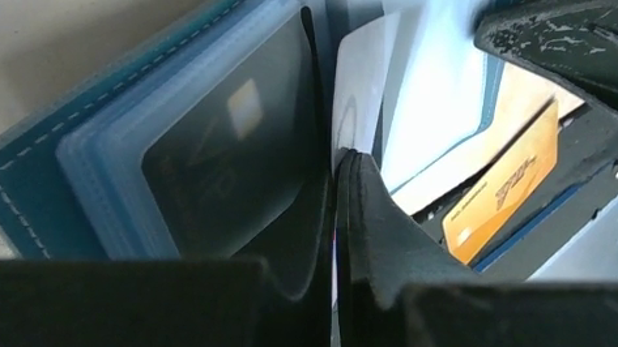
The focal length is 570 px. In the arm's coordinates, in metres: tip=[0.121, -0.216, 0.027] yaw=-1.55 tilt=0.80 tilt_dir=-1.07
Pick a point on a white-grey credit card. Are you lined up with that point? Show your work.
White-grey credit card: at (363, 78)
Spot straight below the gripper: (304, 139)
Gap right in the image ≈ 0.012 m
Gap up in the image ≈ 0.020 m
Image right, in the arm's axes = (cos(yaw), sin(yaw)) = (cos(-1.55), sin(-1.55)) = (0.021, -1.000)
Image up, in the arm's axes = (-sin(yaw), cos(yaw)) = (1.000, 0.021)
Move = gap right × image right + gap up × image up = 0.012 × (0.021, -1.000) + 0.020 × (1.000, 0.021) = (0.020, -0.012) m
New position = tip + move = (0.121, -0.216) + (0.020, -0.012) = (0.141, -0.228) m
Length of the move = √(0.020² + (-0.012)²) = 0.023 m
Lined up (within 0.02 m)? 0.023 ≥ 0.02, so no
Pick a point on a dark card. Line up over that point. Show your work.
Dark card: at (233, 140)
Spot straight below the gripper: (304, 139)
Gap right in the image ≈ -0.033 m
Gap up in the image ≈ 0.026 m
Image right, in the arm's axes = (cos(yaw), sin(yaw)) = (cos(-1.55), sin(-1.55)) = (0.021, -1.000)
Image up, in the arm's axes = (-sin(yaw), cos(yaw)) = (1.000, 0.021)
Move = gap right × image right + gap up × image up = -0.033 × (0.021, -1.000) + 0.026 × (1.000, 0.021) = (0.025, 0.034) m
New position = tip + move = (0.121, -0.216) + (0.025, 0.034) = (0.146, -0.182) m
Length of the move = √(0.025² + 0.034²) = 0.042 m
Lined up before the move (within 0.02 m)? 0.042 ≥ 0.02, so no
